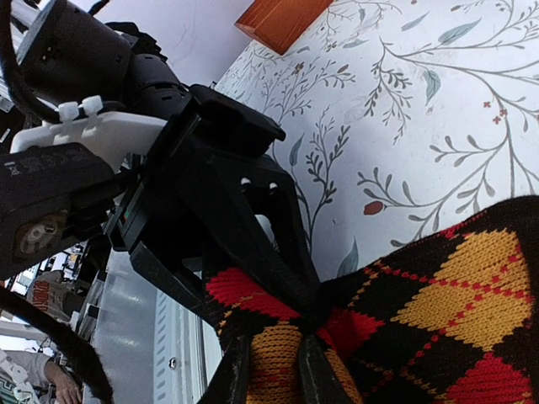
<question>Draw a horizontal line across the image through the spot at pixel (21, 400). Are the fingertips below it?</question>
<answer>No.</answer>
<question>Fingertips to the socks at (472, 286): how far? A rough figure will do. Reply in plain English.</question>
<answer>About 0.07 m from the socks at (472, 286).</answer>
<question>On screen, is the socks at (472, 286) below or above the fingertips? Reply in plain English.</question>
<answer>The socks at (472, 286) appears above the fingertips in the shot.</answer>
